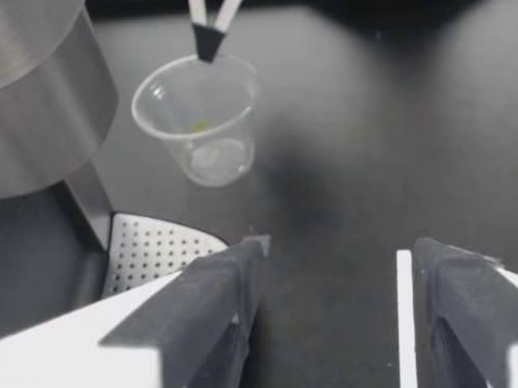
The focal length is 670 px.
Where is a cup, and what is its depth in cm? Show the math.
Location: (199, 116)
Endpoints: (195, 56), (195, 181)
Size in the image = 181 − 56 = 125 px
Real size ≈ 9.6 cm
Depth = focal length × real size ÷ size in the image = 670 × 9.6 ÷ 125 = 51.5 cm
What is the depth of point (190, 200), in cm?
51.3
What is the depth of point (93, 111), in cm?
27.3
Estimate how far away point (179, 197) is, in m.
0.517
